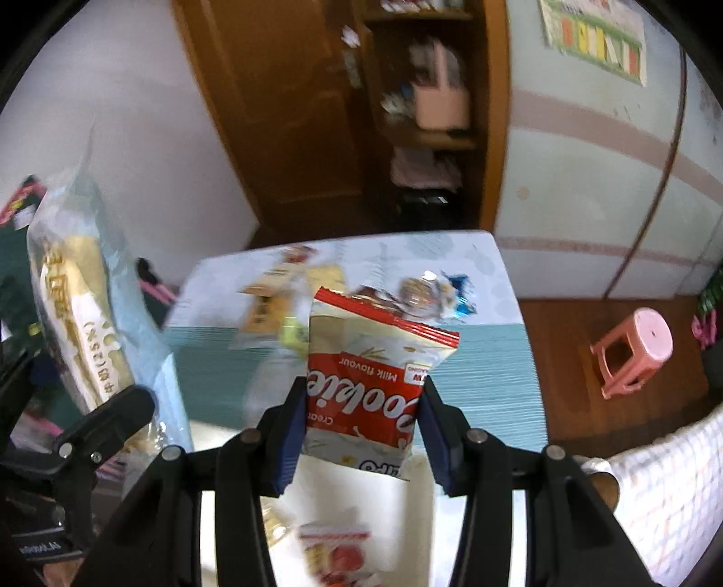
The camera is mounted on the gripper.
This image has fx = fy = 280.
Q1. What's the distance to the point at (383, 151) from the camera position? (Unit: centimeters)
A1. 126

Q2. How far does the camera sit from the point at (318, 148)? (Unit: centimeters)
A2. 127

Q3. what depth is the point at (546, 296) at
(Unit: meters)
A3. 1.09

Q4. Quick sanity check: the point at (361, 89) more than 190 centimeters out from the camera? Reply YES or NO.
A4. NO

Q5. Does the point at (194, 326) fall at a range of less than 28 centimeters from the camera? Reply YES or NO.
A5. NO

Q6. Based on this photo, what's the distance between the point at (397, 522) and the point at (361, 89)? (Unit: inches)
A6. 58

